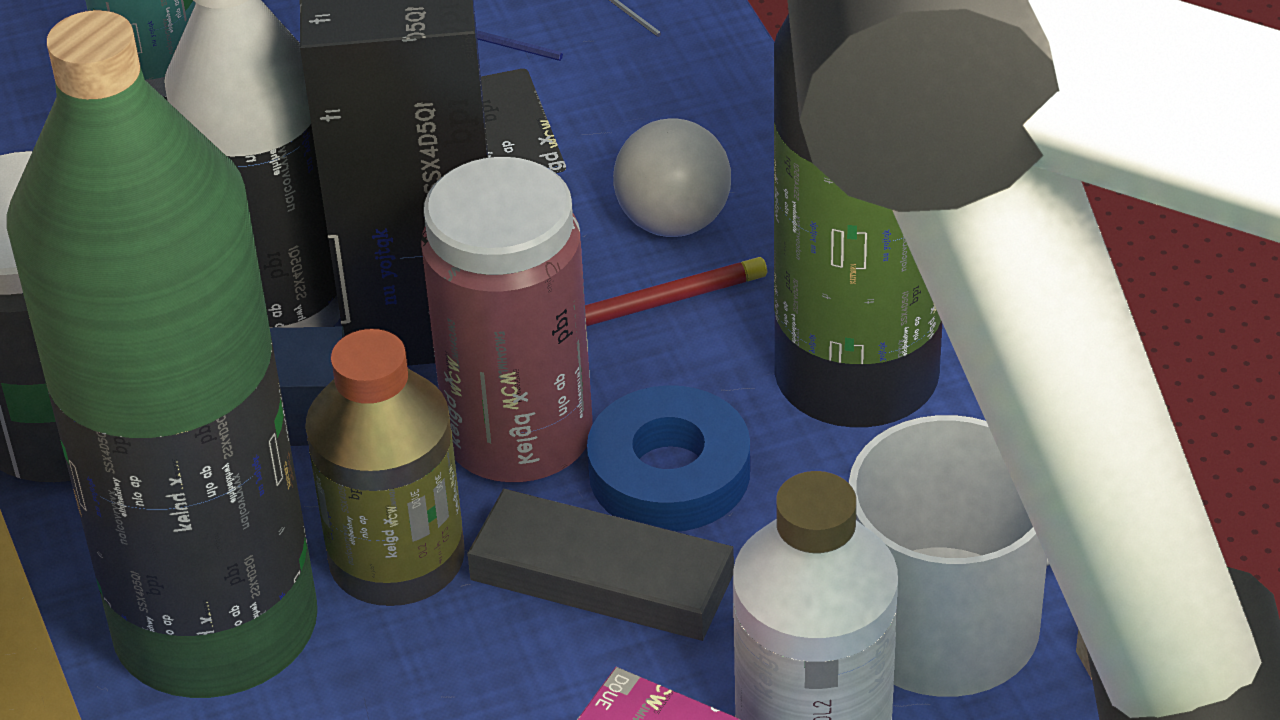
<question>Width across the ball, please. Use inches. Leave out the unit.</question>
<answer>2.2</answer>
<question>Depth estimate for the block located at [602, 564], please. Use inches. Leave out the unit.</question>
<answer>46.7</answer>
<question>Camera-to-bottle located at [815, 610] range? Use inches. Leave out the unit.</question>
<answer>41.4</answer>
